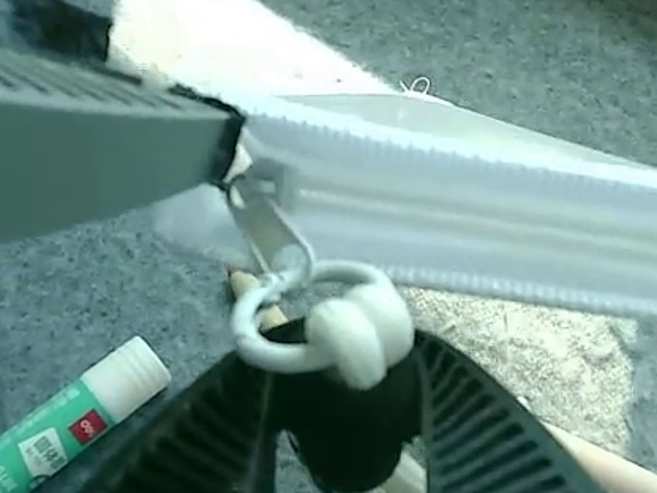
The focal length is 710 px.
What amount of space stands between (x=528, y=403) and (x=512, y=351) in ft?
0.065

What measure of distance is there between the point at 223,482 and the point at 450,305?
0.187 metres

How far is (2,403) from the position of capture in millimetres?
249

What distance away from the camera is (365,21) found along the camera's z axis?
0.360 meters

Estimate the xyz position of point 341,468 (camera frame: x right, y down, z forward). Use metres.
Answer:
(0.002, 0.033, 0.109)

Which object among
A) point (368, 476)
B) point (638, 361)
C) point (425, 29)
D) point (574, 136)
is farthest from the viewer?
point (425, 29)

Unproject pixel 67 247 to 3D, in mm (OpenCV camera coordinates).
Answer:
(-99, 0, 282)

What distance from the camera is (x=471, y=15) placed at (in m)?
0.366

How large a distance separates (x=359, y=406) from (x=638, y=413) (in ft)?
0.585

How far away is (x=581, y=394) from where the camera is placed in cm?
25.0

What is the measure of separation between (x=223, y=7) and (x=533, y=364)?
0.770ft

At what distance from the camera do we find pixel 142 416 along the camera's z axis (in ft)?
0.804

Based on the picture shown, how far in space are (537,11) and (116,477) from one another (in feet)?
1.142

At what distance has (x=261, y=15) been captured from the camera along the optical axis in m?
0.361

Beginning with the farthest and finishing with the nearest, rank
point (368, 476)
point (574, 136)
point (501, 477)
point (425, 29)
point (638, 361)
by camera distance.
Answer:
point (425, 29)
point (574, 136)
point (638, 361)
point (368, 476)
point (501, 477)

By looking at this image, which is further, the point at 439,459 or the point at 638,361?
the point at 638,361

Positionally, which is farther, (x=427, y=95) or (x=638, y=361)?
(x=427, y=95)

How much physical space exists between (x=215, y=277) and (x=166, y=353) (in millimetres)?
34

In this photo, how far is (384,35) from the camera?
13.97 inches

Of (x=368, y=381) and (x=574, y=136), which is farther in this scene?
(x=574, y=136)

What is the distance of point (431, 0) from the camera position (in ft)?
1.216

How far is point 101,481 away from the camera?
8.6cm

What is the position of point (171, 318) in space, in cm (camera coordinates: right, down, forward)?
(-5.6, 2.6, 26.6)
